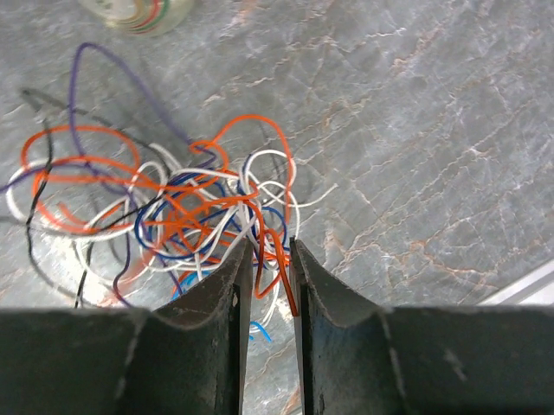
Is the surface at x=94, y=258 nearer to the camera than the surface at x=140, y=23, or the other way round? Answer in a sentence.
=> I'd say the surface at x=140, y=23.
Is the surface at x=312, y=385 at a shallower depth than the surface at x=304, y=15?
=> yes
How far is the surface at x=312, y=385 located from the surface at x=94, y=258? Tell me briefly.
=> About 0.171 metres, straight-line.
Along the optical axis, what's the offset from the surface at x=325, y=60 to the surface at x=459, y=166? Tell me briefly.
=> Just about 0.038 metres.
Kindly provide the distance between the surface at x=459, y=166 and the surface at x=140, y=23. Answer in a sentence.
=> The distance is about 0.237 metres.
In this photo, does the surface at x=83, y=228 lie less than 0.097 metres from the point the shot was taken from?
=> no
